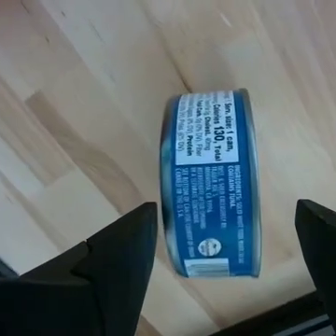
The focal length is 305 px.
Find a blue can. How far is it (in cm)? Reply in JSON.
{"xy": [210, 182], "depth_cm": 10.1}
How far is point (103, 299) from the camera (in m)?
0.061
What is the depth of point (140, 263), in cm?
8.4
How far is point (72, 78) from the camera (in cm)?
16.5
